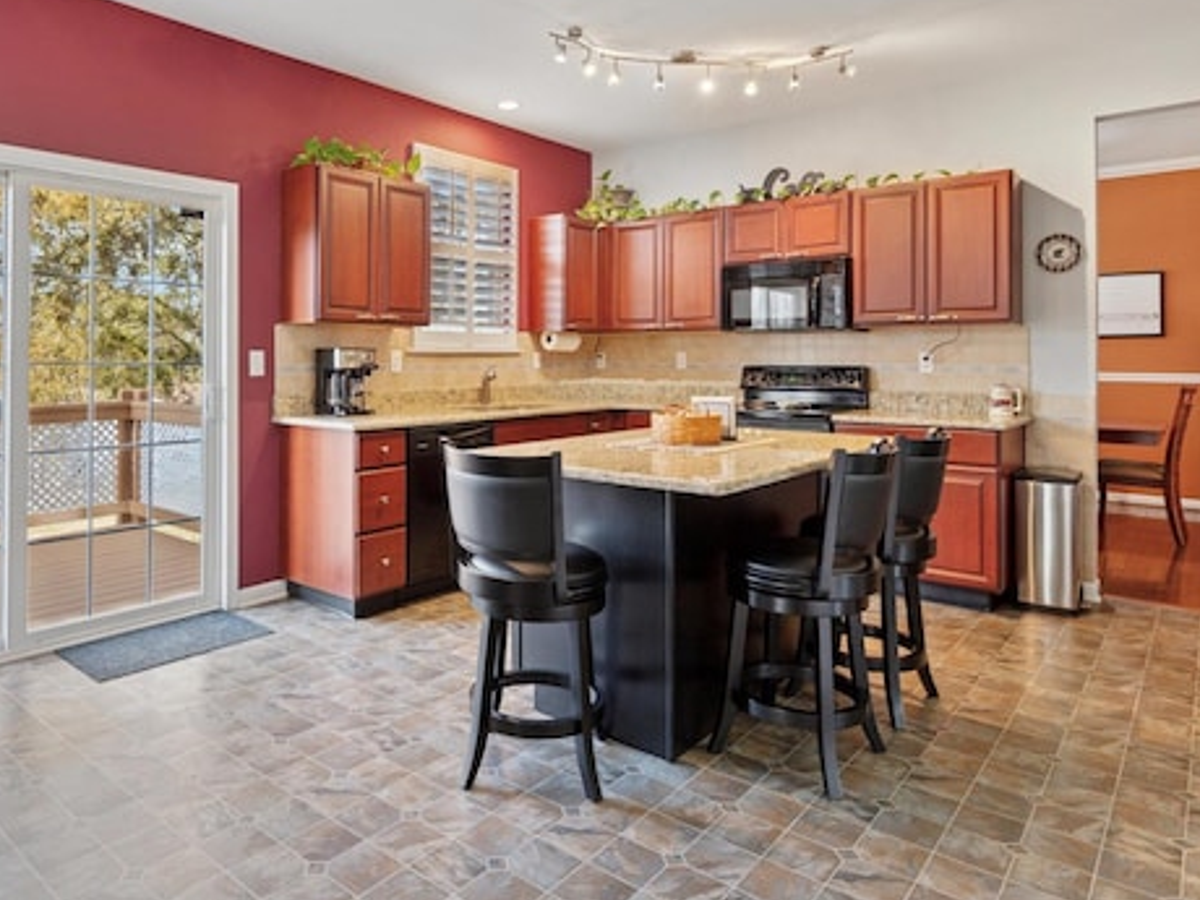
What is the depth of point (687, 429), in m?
3.254
